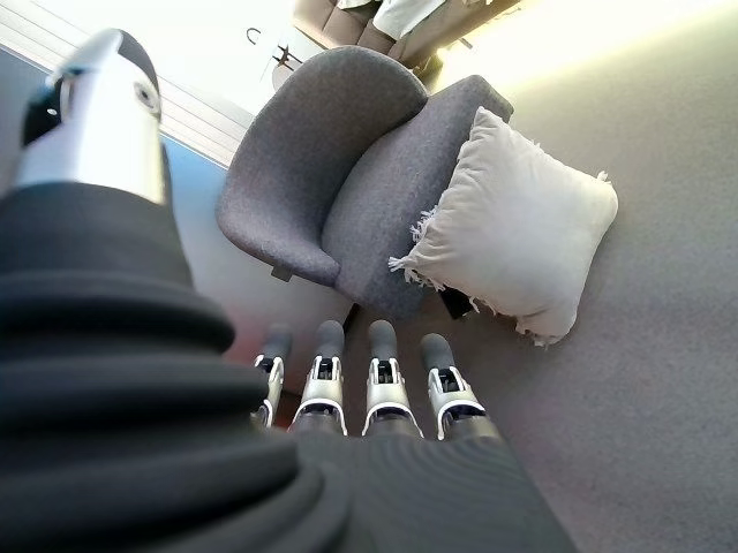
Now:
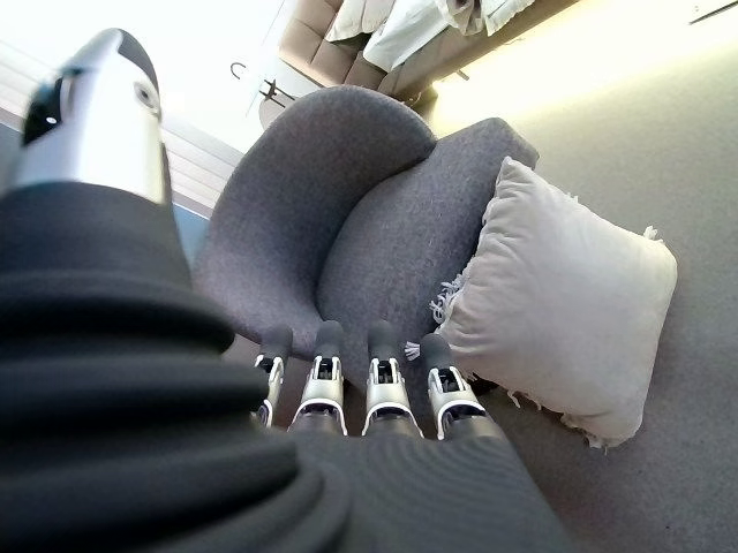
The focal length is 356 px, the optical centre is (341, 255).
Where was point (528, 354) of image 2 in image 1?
[482, 261]
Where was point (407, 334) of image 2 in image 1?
[391, 251]
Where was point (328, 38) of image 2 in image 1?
[339, 5]
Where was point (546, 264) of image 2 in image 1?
[501, 191]
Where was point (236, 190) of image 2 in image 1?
[252, 144]
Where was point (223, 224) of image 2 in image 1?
[240, 173]
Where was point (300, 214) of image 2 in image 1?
[308, 167]
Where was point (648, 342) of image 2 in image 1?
[580, 255]
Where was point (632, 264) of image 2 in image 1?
[574, 194]
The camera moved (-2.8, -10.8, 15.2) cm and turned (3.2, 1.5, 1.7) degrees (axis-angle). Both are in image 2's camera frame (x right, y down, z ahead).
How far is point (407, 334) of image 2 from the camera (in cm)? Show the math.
Match in image 1: (391, 251)
Lens distortion: small
Corrected for the turn = (391, 251) rotated by (-3.2, -1.5, -1.7) degrees = (382, 270)
Disparity in y = 270 - 334 = -64 px
Pixels from centre = 270 - 255 = 15 px
Depth = (focal length * move down - pixels from centre * move ahead) / disparity = (356 * (-10.8) - 15 * 15.2) / (-64) = (-3844.8 - 228) / (-64) = -4072.8 / (-64) = 63.6 cm
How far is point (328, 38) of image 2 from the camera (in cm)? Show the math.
Match in image 1: (339, 5)
Lens distortion: small
Corrected for the turn = (339, 5) rotated by (-3.2, -1.5, -1.7) degrees = (323, 34)
Disparity in x = 323 - 328 = -5 px, too small to triangulate
Depth ~ 201.9 cm
